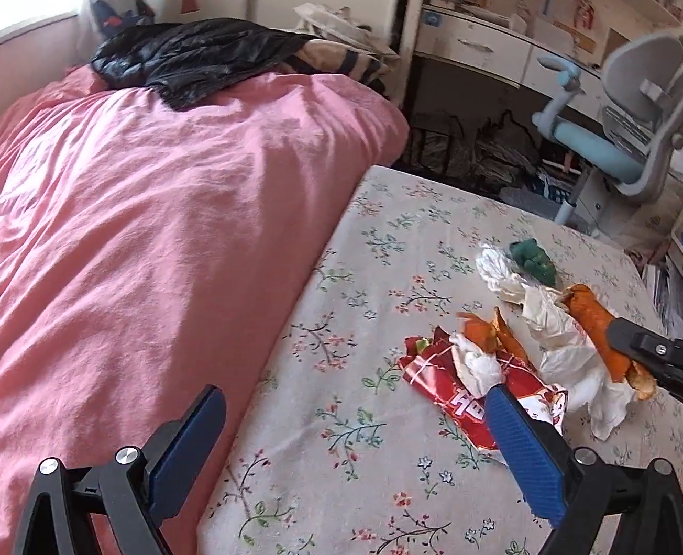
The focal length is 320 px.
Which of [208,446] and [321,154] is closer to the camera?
[208,446]

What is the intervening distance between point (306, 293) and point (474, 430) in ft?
0.559

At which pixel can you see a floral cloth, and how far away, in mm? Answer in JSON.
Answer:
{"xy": [356, 507], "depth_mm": 154}

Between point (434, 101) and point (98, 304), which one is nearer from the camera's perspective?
point (98, 304)

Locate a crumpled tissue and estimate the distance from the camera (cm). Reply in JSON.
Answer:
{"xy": [476, 366], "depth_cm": 20.6}

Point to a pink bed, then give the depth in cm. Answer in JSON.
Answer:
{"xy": [120, 219], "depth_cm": 21.7}

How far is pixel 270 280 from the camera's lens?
10.13 inches

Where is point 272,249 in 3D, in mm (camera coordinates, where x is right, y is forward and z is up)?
(-60, 275, 25)

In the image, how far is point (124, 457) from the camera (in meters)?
0.061

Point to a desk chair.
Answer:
(634, 109)

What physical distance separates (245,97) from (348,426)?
0.557 m

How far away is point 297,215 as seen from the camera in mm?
324

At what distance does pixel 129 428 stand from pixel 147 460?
10.8 cm

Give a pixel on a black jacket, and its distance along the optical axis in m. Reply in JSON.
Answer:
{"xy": [188, 57], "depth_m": 0.583}

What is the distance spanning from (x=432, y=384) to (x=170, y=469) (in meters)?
0.176

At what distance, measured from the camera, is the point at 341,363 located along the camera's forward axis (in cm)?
22.8

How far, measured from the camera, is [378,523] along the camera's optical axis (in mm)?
147

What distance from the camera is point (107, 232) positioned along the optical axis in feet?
0.681

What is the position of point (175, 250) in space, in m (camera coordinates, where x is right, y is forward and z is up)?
(-0.122, 0.214, 0.021)

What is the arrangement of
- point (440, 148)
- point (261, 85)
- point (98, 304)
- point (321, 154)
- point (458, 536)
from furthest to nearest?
point (440, 148) > point (261, 85) > point (321, 154) > point (98, 304) > point (458, 536)

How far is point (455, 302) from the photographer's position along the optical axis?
0.950ft

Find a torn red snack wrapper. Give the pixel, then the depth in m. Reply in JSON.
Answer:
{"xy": [461, 392], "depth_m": 0.192}

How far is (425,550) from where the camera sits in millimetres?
134
